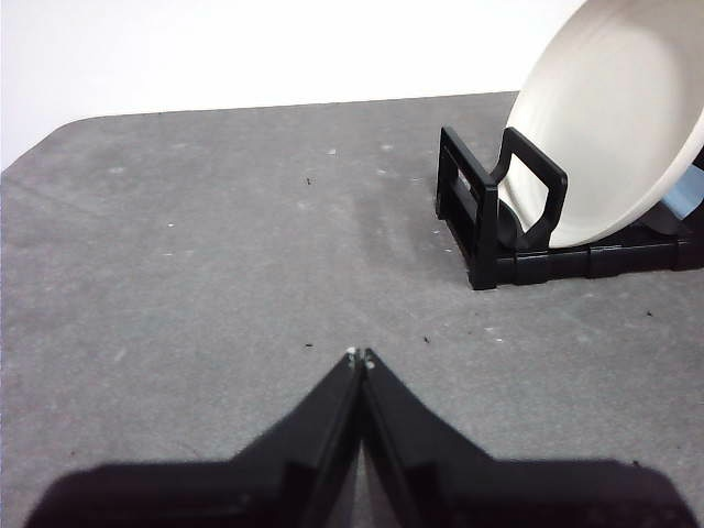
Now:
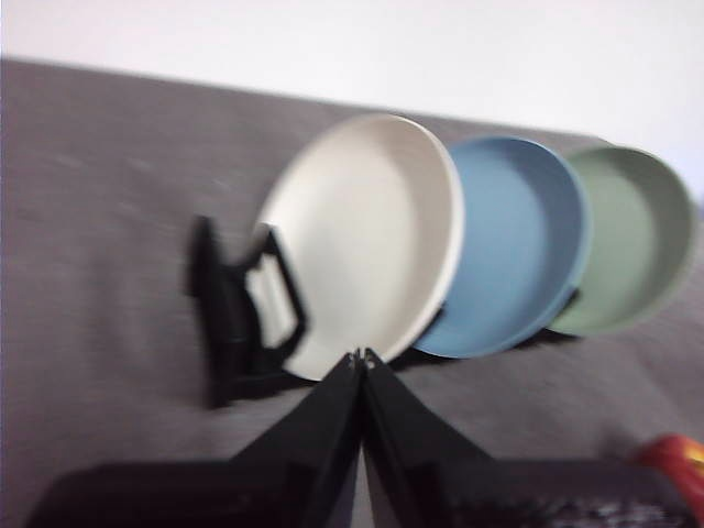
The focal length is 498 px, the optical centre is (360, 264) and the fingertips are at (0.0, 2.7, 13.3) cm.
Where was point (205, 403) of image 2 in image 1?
[469, 285]
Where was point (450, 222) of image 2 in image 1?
out of view
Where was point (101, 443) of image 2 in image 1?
[381, 306]
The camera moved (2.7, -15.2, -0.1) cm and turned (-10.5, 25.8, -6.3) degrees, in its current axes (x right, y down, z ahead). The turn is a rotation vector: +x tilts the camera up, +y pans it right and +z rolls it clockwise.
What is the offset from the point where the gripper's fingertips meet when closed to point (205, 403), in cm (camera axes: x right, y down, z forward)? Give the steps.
Same point in image 1: (469, 285)
Lens distortion: small
Corrected for the turn = (469, 285) rotated by (10.5, -25.8, 6.3) degrees = (243, 191)
Disparity in y = 191 - 403 = -212 px
Pixels from centre = 191 - 264 = -73 px
Depth = (focal length · move down - pixels from centre · move ahead) / disparity = (498 · (-15.2) - (-73) · (-0.1)) / (-212) = (-7569.6 - 7.3) / (-212) = -7576.9 / (-212) = 35.7 cm
Right of the camera = (x - centre x) · depth / focal length = (205 - 360) · 35.7 / 498 = -11.1 cm
Down from the camera = (y - centre y) · depth / focal length = (403 - 264) · 35.7 / 498 = 10.0 cm
Offset = (right, down, depth) - fingertips = (-11.1, 10.0, 35.7) - (0.0, 2.7, 13.3) = (-11.1, 7.3, 22.4) cm
Between the fingers? no
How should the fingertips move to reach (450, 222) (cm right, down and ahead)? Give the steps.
Same point in image 1: out of view, so can't triangulate
Depth by eye ≈ 32.0 cm
Right of the camera = (x - centre x) · depth / focal length = (450 - 360) · 32.0 / 498 = 5.8 cm
Down from the camera = (y - centre y) · depth / focal length = (222 - 264) · 32.0 / 498 = -2.7 cm
Offset = (right, down, depth) - fingertips = (5.8, -2.7, 32.0) - (0.0, 2.7, 13.3) = (5.8, -5.4, 18.7) cm
Between the fingers? no
